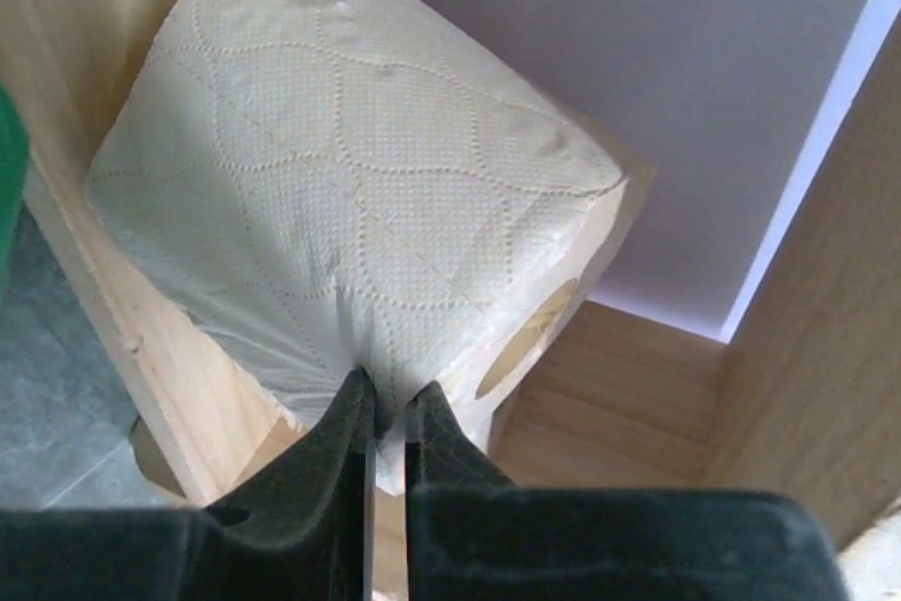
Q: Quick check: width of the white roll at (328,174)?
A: Close to 116mm.
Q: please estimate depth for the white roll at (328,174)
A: It's roughly 140mm from the lens.
